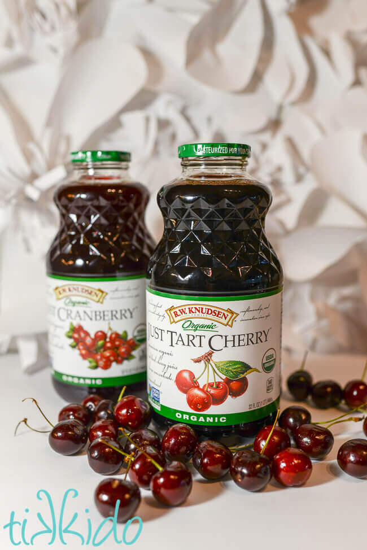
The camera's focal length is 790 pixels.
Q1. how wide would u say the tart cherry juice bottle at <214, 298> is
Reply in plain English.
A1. The tart cherry juice bottle at <214, 298> has a width of 9.5 centimeters.

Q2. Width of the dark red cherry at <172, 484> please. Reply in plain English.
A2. Edge to edge, the dark red cherry at <172, 484> spans 2.5 centimeters.

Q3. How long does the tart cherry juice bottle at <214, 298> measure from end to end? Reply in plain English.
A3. At its longest, the tart cherry juice bottle at <214, 298> measures roughly 20.8 centimeters.

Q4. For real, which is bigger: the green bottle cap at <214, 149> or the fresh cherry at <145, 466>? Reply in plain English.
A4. Going by longest dimension, the larger of the green bottle cap at <214, 149> and the fresh cherry at <145, 466> is the green bottle cap.

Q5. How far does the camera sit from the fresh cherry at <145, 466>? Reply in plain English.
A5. From the viewpoint of this photo, the fresh cherry at <145, 466> is 52.3 centimeters away.

